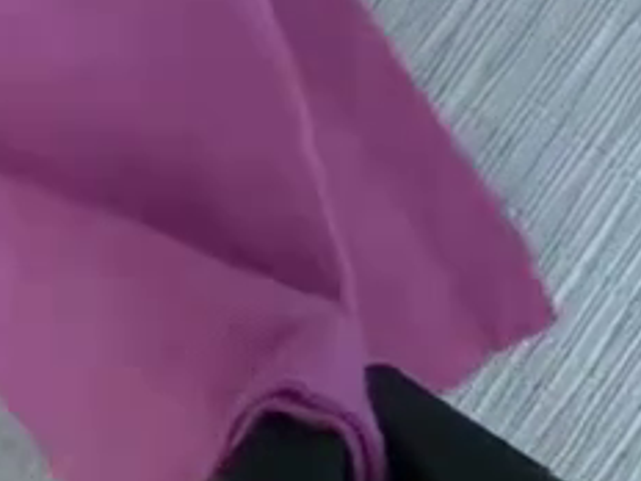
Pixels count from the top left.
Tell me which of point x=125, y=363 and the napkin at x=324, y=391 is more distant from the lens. point x=125, y=363
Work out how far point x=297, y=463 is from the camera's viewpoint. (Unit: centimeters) 7.6 centimetres
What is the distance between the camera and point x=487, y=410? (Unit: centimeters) 21.7 centimetres
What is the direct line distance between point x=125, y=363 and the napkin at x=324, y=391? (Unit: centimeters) 11.3 centimetres
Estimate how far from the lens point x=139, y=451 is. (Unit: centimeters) 19.4 centimetres
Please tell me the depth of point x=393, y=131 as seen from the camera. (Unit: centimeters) 20.8 centimetres
